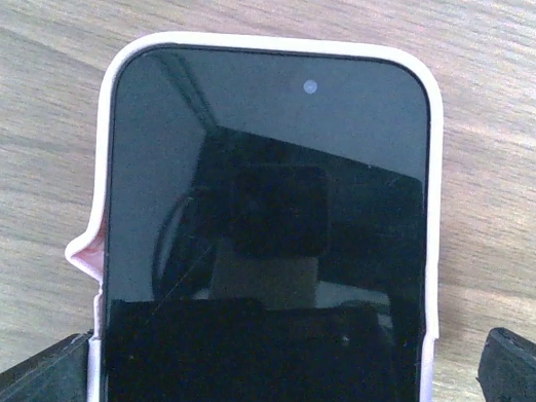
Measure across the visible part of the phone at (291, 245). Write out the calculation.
Actual span ≈ 8.8 cm
Edge pixels: (72, 241), (438, 249)
Span in the image = sqrt((438 - 72)^2 + (249 - 241)^2) = 366 px
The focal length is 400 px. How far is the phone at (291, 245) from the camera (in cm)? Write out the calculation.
Distance from the camera = focal length * actual span / span in the image = 400 * 8.8 / 366 = 9.6 cm
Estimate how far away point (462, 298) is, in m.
0.10
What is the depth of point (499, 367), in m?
0.09
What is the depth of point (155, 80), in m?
0.09
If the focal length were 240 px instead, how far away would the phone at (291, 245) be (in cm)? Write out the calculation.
Distance from the camera = focal length * actual span / span in the image = 240 * 8.8 / 366 = 5.8 cm
